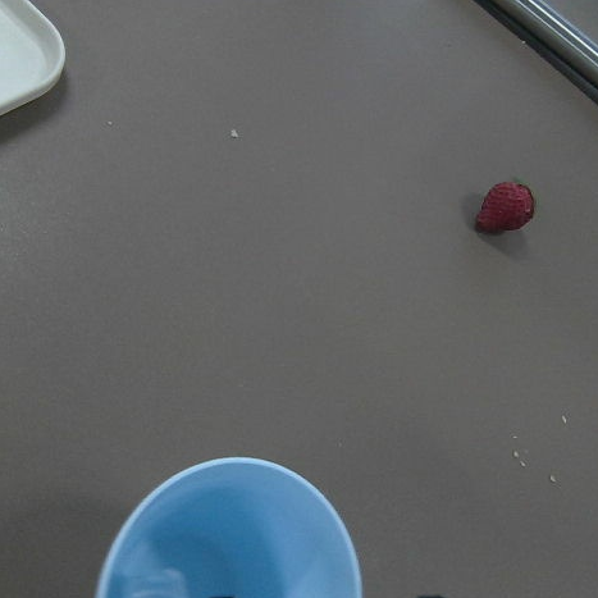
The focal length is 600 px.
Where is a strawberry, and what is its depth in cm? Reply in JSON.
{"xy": [507, 208], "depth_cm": 36.7}
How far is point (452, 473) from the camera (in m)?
0.302
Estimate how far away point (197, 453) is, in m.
0.262
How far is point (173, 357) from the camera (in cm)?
27.6
